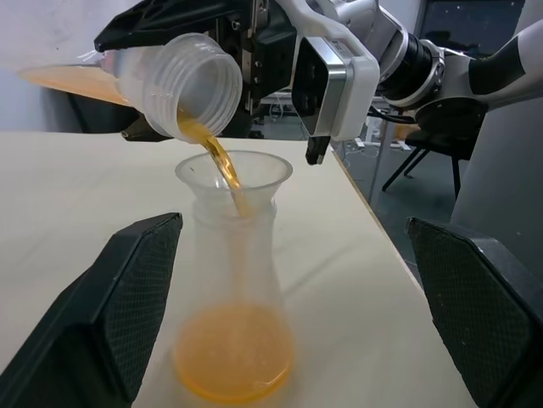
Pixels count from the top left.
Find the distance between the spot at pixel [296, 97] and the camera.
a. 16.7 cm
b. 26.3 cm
a
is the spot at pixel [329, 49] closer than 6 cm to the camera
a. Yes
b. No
b
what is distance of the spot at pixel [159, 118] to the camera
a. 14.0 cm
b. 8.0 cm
a
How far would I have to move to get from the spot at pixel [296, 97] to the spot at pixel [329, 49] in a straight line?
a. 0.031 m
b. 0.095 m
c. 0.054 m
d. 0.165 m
a
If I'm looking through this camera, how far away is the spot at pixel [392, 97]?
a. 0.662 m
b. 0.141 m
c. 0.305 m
c
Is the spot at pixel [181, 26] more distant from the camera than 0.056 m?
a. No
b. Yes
b
